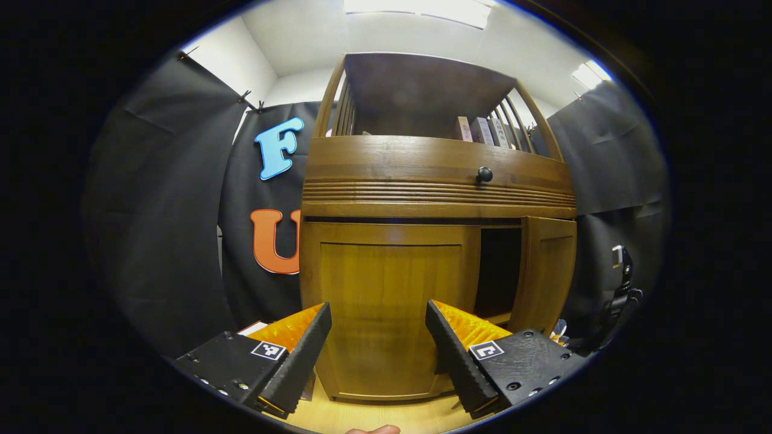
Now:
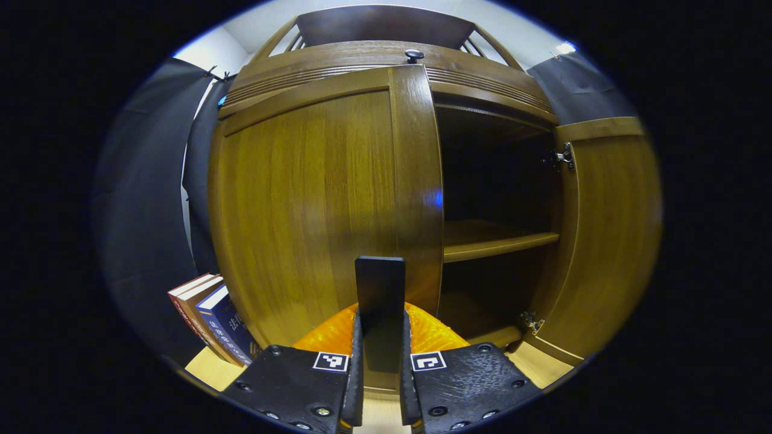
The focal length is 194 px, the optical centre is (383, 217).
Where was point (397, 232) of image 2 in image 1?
hidden
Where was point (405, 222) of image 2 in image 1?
hidden
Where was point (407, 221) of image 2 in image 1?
hidden
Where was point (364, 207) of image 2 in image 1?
hidden
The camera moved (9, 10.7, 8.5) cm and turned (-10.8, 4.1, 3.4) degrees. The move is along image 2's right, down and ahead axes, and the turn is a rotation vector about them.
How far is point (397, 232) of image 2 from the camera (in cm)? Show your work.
Match in image 1: hidden, so can't triangulate
Depth by eye: about 14.0 cm
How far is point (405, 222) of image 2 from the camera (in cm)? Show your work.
Match in image 1: hidden, so can't triangulate
Depth by eye: about 13.8 cm
